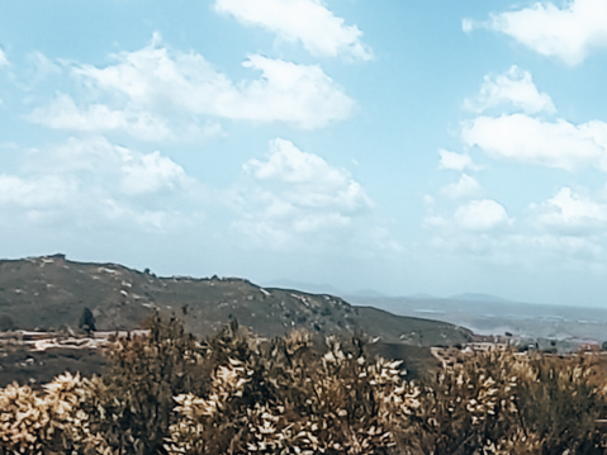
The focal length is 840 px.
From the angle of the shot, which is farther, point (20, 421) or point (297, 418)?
point (20, 421)

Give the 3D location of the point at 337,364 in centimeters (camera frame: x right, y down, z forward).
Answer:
(35, 138, 851)

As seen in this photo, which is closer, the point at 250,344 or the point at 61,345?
the point at 250,344

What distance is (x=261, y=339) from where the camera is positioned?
36.5 ft

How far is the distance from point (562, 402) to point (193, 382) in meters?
4.31

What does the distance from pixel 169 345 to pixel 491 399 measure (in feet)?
14.3

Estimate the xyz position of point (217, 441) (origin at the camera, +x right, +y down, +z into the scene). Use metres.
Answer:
(-0.83, 2.11, 8.42)

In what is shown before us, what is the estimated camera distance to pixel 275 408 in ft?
27.7

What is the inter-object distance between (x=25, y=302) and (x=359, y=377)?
75710mm

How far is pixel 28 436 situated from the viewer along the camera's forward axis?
9.38 metres

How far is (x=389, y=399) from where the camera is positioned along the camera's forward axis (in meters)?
8.25

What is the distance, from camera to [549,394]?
8.60 meters

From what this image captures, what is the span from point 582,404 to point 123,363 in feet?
18.0

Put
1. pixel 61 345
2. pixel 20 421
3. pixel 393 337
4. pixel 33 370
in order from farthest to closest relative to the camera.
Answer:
pixel 393 337 → pixel 61 345 → pixel 33 370 → pixel 20 421

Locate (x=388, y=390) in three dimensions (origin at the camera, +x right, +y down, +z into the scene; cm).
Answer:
(85, 164, 836)

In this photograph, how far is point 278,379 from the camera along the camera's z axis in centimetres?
898

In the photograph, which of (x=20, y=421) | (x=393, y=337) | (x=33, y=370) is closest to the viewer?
(x=20, y=421)

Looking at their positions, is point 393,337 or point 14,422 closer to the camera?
point 14,422

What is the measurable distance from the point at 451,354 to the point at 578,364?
1.78 meters

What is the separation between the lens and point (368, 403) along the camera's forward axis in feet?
27.1

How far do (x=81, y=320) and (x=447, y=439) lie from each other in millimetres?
64255

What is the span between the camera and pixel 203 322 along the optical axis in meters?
12.7

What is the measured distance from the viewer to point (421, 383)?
29.0 ft
